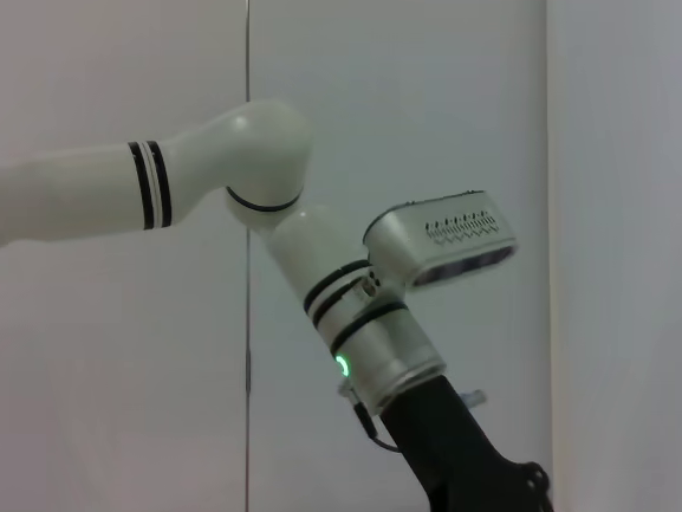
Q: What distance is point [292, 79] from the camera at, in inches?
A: 32.8
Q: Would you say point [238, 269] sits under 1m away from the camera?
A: yes
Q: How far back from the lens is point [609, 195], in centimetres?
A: 86.1
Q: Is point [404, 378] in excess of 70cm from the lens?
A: no
